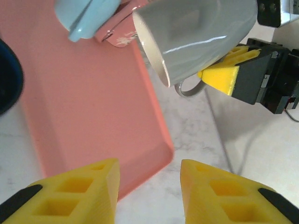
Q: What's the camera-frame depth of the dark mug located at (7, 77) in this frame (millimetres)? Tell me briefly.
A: About 176 mm from the camera.
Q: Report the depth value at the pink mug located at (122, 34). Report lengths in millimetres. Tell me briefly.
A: Roughly 358 mm.
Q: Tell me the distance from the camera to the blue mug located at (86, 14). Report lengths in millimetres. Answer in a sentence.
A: It's roughly 267 mm from the lens.
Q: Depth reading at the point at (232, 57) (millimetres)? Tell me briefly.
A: 207 mm or so.
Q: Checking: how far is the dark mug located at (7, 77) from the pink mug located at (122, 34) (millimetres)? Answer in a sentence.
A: That's roughly 234 mm.
